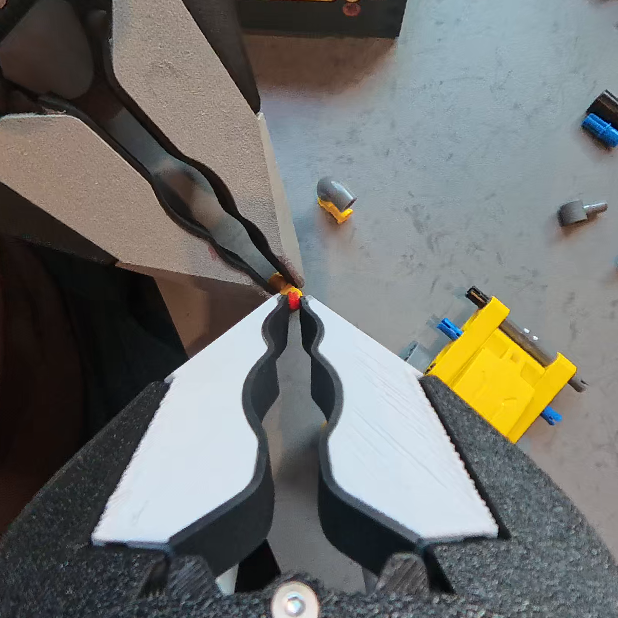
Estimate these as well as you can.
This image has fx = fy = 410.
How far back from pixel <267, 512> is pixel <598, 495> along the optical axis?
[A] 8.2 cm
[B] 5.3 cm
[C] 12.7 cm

A

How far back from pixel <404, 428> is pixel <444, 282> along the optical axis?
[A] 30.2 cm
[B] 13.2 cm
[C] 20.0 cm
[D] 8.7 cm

D

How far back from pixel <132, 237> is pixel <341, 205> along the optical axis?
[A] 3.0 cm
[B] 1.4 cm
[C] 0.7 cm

A

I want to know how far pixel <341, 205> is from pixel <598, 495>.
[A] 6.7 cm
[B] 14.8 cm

B

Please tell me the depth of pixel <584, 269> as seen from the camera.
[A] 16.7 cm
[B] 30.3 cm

A

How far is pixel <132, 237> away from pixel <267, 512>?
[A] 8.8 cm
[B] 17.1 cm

A

